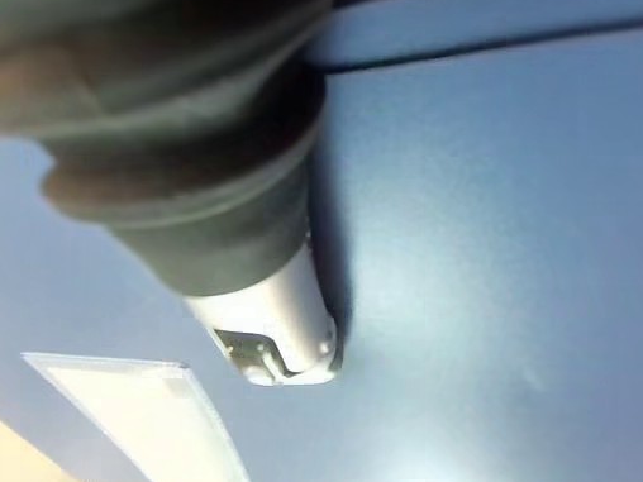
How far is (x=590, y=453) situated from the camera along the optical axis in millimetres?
88

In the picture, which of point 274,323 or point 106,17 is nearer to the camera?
point 106,17

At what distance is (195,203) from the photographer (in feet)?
0.163

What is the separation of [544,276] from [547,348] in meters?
0.018

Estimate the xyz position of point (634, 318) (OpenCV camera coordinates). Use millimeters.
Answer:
(53, 13, 64)

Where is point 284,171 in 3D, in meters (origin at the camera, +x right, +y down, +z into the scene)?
(-0.005, -0.010, 0.052)

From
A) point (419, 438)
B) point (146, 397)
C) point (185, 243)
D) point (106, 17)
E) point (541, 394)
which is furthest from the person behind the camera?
point (146, 397)

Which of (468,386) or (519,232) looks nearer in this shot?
(519,232)

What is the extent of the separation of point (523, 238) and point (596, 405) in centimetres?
4.4

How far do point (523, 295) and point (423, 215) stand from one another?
2.4 centimetres

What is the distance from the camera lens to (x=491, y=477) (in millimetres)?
105

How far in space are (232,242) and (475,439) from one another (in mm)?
81

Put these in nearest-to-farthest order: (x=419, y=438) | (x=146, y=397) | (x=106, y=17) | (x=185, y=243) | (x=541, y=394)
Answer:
1. (x=106, y=17)
2. (x=185, y=243)
3. (x=541, y=394)
4. (x=419, y=438)
5. (x=146, y=397)

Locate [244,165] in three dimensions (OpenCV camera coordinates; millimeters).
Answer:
(-10, -10, 48)

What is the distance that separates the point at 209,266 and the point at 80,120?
0.028 meters

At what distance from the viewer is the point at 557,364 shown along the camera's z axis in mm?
75

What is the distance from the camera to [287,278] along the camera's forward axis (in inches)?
2.81

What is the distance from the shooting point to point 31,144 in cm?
8.2

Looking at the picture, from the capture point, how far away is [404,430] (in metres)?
0.105

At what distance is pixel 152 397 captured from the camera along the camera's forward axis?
0.470 ft

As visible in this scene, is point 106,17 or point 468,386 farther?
point 468,386

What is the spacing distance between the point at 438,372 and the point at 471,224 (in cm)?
4.0

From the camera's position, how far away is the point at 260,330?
3.11 inches
